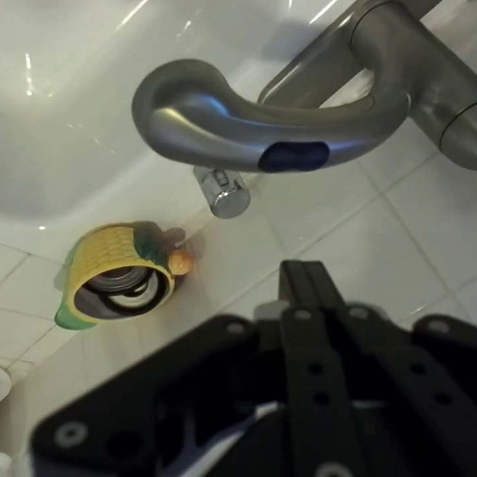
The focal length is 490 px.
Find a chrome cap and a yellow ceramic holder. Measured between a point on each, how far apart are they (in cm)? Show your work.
Chrome cap: pixel (229, 198), depth ≈ 46.8 cm
Yellow ceramic holder: pixel (110, 258), depth ≈ 49.7 cm
Offset in the image plane ≈ 13.5 cm
Depth offset = 49.7 − 46.8 = 2.9 cm
Distance = √(offset in the image plane² + depth offset²) = √(13.5² + 2.9²) = 13.8 cm
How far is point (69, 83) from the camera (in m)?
0.600
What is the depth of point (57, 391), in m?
0.677
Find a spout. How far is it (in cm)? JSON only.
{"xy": [229, 132], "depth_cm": 23.5}
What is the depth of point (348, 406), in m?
0.087
